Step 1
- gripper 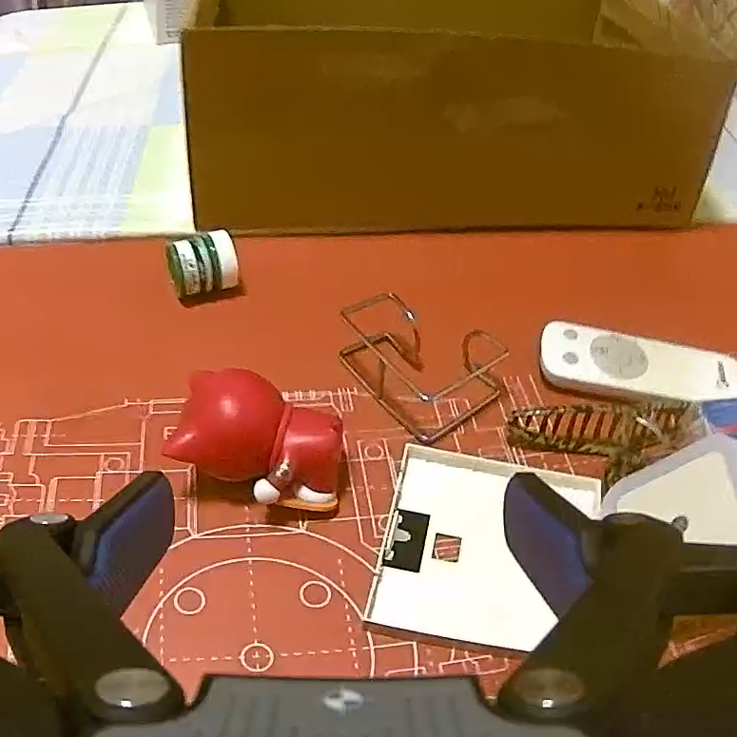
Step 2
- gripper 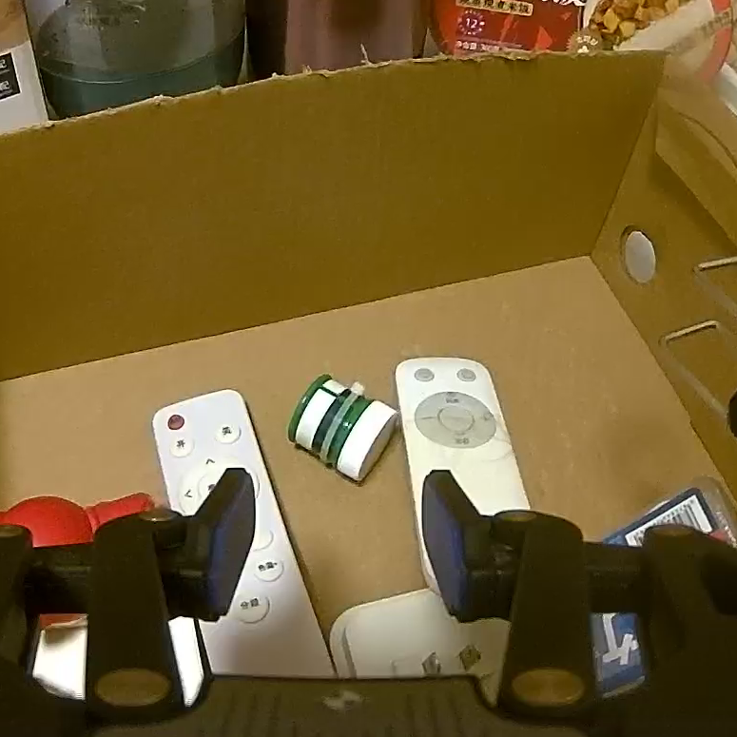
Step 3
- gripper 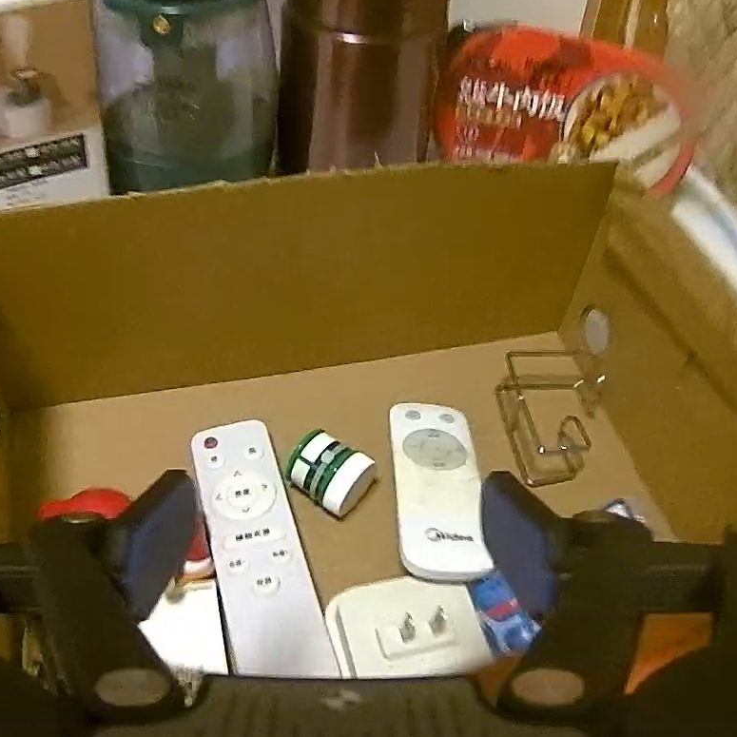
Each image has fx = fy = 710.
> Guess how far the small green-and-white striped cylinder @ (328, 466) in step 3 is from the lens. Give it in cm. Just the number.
31.7
